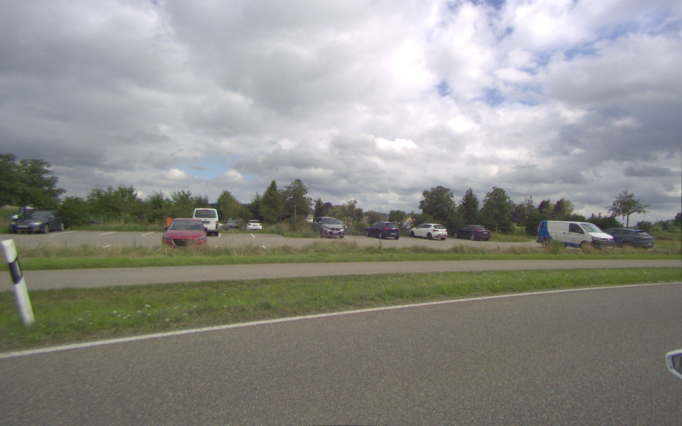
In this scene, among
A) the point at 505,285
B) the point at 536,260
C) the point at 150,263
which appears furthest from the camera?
the point at 536,260

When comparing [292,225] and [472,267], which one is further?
[292,225]

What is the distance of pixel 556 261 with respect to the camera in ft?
47.4

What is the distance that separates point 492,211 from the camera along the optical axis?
36250mm

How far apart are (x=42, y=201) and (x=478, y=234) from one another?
36134 mm

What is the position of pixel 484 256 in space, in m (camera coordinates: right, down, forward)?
(6.13, 1.71, 15.23)

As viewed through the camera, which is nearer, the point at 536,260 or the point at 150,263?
the point at 150,263

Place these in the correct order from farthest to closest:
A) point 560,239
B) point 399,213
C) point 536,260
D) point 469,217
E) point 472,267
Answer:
point 469,217 → point 399,213 → point 560,239 → point 536,260 → point 472,267

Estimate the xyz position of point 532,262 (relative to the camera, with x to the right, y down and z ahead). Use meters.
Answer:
(7.39, 1.76, 13.65)

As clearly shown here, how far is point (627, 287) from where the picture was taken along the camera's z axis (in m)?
7.75

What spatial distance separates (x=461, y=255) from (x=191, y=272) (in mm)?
10831

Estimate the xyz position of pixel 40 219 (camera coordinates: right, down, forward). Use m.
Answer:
(-19.26, 0.24, 22.20)

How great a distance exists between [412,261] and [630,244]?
20807 mm

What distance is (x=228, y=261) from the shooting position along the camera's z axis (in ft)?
35.3

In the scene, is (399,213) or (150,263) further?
(399,213)

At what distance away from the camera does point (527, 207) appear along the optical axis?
45.9m

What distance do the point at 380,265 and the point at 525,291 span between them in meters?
4.82

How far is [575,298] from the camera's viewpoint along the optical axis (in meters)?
6.40

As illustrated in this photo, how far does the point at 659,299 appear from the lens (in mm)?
6568

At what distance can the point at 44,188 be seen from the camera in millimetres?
27686

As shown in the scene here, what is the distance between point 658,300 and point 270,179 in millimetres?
42210

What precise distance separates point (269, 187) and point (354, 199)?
1523 centimetres

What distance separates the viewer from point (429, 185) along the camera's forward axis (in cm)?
3994
